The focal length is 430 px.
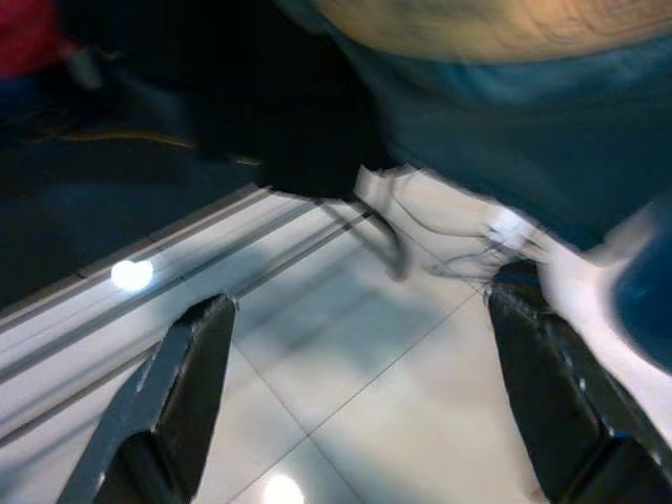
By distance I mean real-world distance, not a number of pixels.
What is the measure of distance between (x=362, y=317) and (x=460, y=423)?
0.29m

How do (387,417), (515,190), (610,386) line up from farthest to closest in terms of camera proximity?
(387,417)
(515,190)
(610,386)

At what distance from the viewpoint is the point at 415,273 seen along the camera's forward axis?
41.02 inches

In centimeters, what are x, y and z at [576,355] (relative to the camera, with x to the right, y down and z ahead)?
(4.3, 1.9, 7.8)

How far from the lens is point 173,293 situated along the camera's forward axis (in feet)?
3.18

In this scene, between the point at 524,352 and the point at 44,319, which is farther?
the point at 44,319

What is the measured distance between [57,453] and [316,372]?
19.14 inches

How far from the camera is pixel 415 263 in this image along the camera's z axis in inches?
41.88

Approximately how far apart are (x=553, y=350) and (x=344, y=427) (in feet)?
2.70

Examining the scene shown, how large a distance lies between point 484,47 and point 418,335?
79.0 cm

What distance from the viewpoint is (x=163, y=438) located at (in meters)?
0.07

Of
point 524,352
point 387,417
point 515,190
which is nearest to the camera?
point 524,352

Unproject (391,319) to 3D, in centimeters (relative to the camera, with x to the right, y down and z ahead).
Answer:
(11.3, 15.4, 96.3)

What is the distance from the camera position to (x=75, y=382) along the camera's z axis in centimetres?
83.3

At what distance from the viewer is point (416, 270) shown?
1049mm

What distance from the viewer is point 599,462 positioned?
6.8cm

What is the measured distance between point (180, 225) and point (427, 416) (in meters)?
0.75

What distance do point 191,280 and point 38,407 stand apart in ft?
1.21

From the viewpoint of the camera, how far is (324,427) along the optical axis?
2.730 ft

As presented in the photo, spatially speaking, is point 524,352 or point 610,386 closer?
point 610,386

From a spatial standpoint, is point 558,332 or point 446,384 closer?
point 558,332

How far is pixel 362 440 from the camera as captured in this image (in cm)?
82.5

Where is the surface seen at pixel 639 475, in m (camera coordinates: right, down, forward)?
(0.045, 0.034, 0.065)
